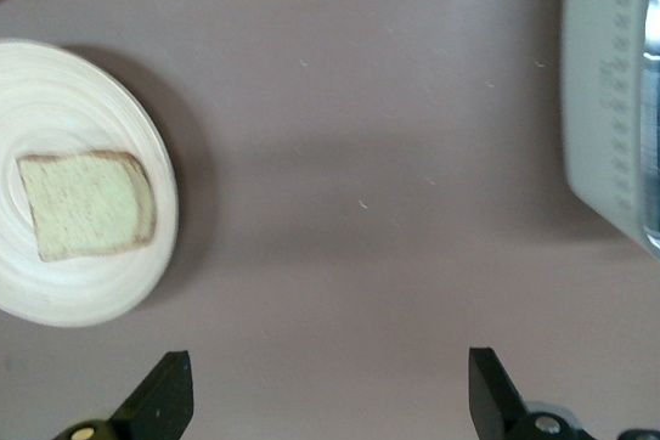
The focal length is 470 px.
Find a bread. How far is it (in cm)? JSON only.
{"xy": [92, 208], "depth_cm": 48.1}
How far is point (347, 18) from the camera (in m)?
0.444
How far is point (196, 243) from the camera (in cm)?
51.5
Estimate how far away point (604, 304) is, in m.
0.477
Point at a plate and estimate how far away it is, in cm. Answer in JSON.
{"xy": [40, 100], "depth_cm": 47.3}
